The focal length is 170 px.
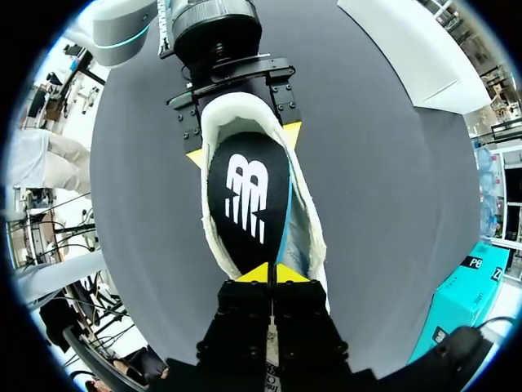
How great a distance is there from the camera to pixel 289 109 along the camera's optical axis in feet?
0.499

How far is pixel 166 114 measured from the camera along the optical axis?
0.204 meters

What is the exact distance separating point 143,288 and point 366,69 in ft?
1.807

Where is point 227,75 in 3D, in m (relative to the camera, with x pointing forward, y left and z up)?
(0.124, 0.043, 0.118)

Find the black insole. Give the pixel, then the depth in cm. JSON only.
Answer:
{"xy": [245, 205], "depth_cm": 11.3}

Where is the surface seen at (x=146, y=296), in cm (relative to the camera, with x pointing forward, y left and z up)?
(20.8, 22.9, -17.2)

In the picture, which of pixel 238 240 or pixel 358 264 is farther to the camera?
pixel 358 264

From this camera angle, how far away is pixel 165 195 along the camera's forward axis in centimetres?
20.6

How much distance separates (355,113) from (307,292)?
236 millimetres

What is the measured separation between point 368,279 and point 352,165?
170mm

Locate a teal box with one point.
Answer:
(465,295)

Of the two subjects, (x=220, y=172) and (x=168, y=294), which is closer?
(x=220, y=172)

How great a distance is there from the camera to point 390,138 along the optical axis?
0.205 meters

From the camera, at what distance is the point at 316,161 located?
0.677 feet

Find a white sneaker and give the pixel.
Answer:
(309,240)

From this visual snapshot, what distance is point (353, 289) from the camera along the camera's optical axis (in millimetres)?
211

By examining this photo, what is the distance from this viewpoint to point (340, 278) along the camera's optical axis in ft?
0.689

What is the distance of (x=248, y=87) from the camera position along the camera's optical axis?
204 millimetres

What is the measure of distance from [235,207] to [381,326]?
34.7 cm

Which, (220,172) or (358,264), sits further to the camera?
(358,264)
